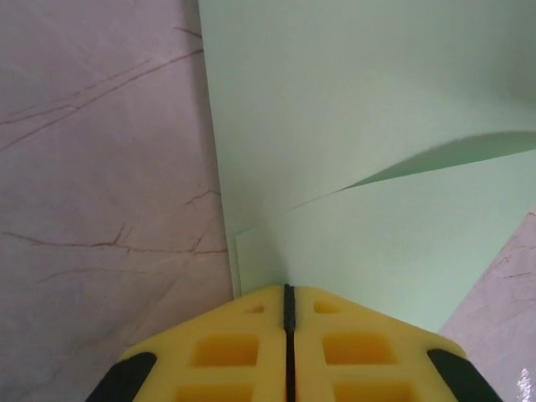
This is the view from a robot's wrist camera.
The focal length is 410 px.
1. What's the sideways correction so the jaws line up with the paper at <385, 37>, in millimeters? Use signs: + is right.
21
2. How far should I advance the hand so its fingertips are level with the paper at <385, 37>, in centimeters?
2.3
